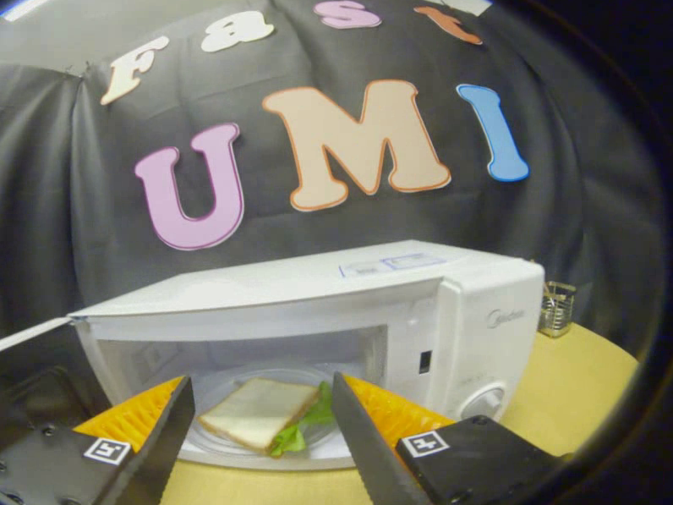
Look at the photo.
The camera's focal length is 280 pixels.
> closer one? point column 448, row 269 / the white microwave @ column 477, row 312
Pretty sure it's the white microwave @ column 477, row 312.
> closer one? point column 460, row 318 / point column 392, row 98
Pretty sure it's point column 460, row 318.
> closer one? point column 71, row 348 / point column 153, row 229
Pretty sure it's point column 71, row 348.
> closer one? point column 429, row 206 / point column 238, row 432
Pretty sure it's point column 238, row 432.
> Let me check the distance from point column 238, row 432 to the white microwave @ column 477, row 312.
Straight line: 26.9 centimeters.
> how far apart point column 153, row 229 and point column 71, row 348
Around 49.5 centimeters.
